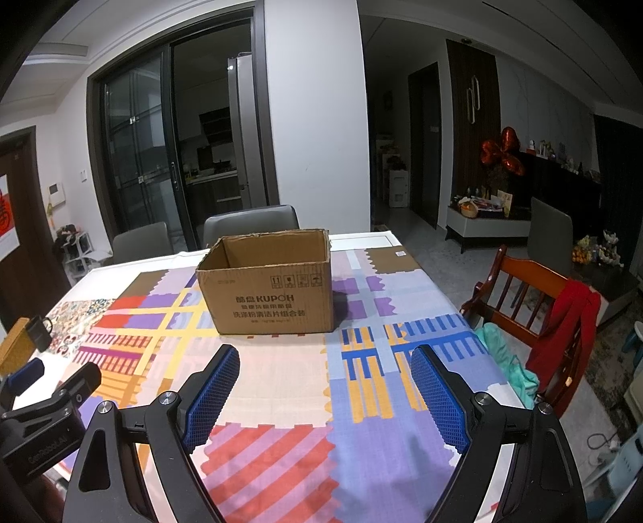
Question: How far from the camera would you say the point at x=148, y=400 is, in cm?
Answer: 31

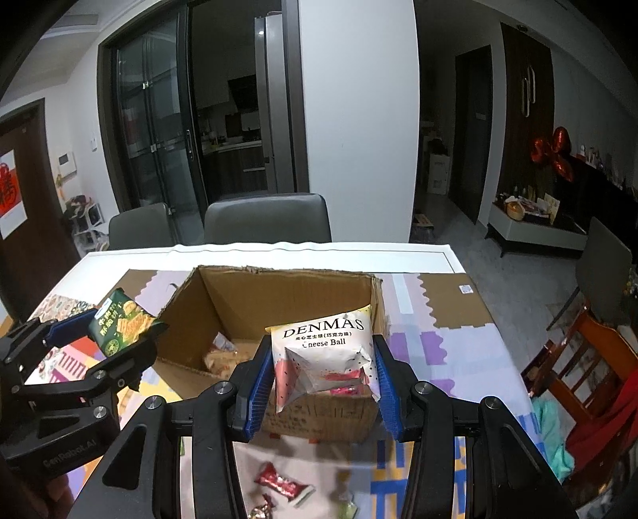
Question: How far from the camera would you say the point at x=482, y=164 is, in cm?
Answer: 207

